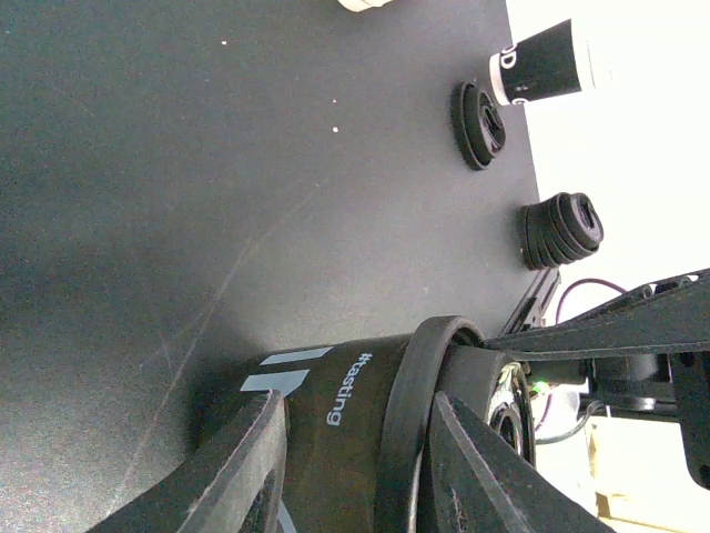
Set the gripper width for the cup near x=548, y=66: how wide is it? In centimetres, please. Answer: ~7.2 centimetres
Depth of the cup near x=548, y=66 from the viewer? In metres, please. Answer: ~0.482 metres
